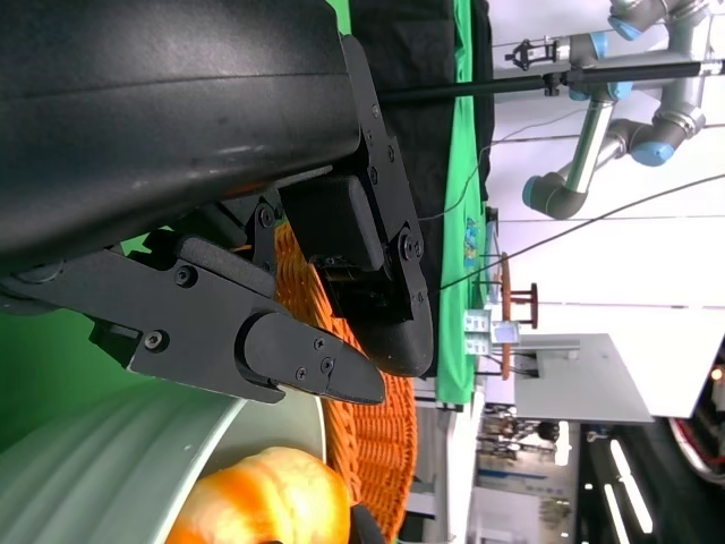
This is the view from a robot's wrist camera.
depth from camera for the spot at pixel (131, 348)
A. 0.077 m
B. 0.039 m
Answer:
A
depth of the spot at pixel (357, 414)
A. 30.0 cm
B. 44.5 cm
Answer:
B
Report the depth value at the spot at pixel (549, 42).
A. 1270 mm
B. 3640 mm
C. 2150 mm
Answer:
A
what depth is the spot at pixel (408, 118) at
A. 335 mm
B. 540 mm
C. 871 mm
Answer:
C
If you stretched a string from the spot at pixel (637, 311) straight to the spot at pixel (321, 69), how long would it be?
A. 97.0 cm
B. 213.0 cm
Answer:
B
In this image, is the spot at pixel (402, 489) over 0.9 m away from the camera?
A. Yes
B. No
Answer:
B
